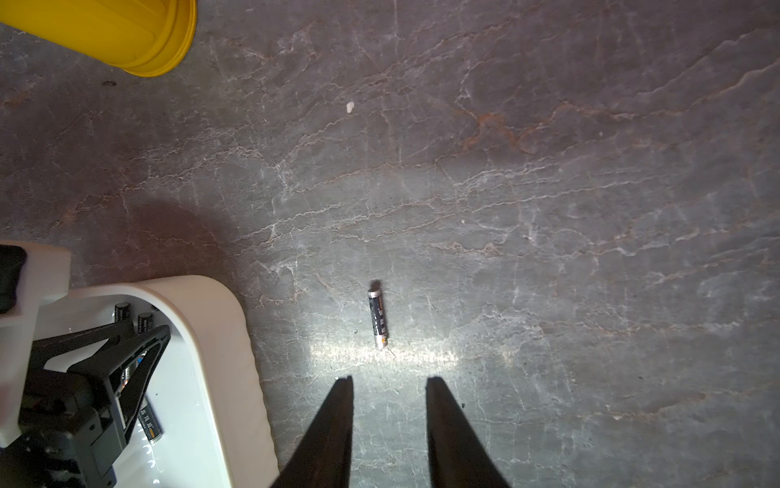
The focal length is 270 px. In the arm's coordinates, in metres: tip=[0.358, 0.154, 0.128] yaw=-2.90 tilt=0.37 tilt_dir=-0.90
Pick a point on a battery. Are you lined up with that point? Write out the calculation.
Battery: at (375, 293)
Going straight down, the gripper lands at: (411, 289)
Gap right in the image ≈ -0.026 m
Gap up in the image ≈ -0.002 m
Image right, in the arm's axes = (cos(yaw), sin(yaw)) = (cos(-2.90), sin(-2.90)) = (-0.971, -0.239)
Image up, in the arm's axes = (-sin(yaw), cos(yaw)) = (0.239, -0.971)
Move = gap right · image right + gap up · image up = -0.026 · (-0.971, -0.239) + (-0.002) · (0.239, -0.971) = (0.025, 0.008) m
Goal = tip + move = (0.358, 0.154) + (0.025, 0.008) = (0.383, 0.162) m
Length of the move = √(0.025² + 0.008²) = 0.026 m
Lined up (within 0.02 m)? 0.026 ≥ 0.02, so no
